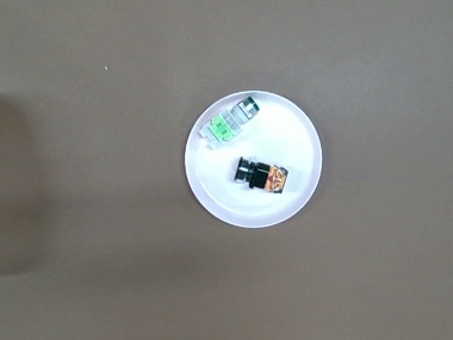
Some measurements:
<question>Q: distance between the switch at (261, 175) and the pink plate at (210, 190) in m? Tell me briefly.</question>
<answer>It's about 0.08 meters.</answer>
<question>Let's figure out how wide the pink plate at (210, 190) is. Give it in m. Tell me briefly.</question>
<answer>0.19 meters or so.</answer>
